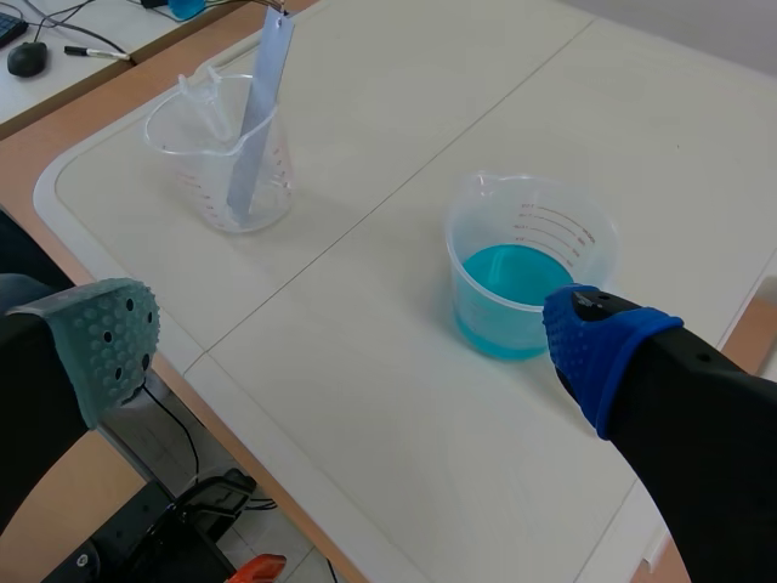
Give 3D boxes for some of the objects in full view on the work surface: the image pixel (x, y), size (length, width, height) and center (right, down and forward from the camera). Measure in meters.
clear plastic measuring cup: [511, 242], [0.093, 0.089, 0.080], [0.083, -0.008, 0.293] m

